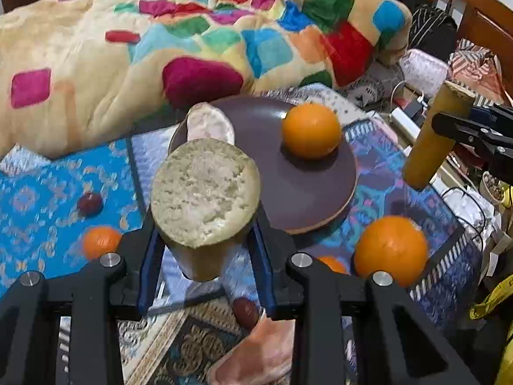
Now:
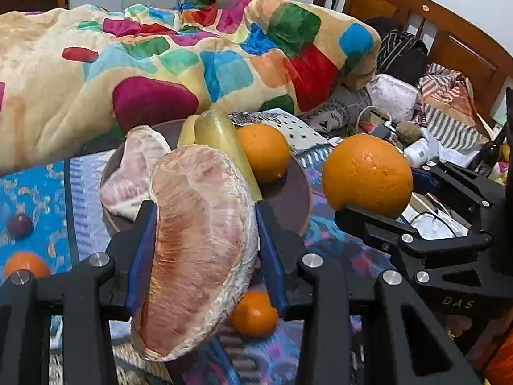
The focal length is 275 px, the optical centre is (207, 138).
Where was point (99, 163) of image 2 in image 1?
[162, 139]
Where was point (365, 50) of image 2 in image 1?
[397, 27]
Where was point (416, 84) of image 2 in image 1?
[447, 60]
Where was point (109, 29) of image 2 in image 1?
[145, 10]
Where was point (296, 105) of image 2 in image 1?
[334, 80]
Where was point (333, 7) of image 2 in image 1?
out of view
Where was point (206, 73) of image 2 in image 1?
[248, 51]
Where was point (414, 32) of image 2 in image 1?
[443, 7]
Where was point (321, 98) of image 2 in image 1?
[357, 73]
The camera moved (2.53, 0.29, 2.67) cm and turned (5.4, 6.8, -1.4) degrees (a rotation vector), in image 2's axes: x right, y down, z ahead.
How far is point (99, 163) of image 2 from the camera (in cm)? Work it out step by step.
In image 1: (162, 139)
Lens distortion: too large to triangulate
Depth ≈ 27.8 cm
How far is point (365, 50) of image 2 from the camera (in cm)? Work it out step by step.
In image 1: (397, 27)
Lens distortion: too large to triangulate
Depth ≈ 57.7 cm
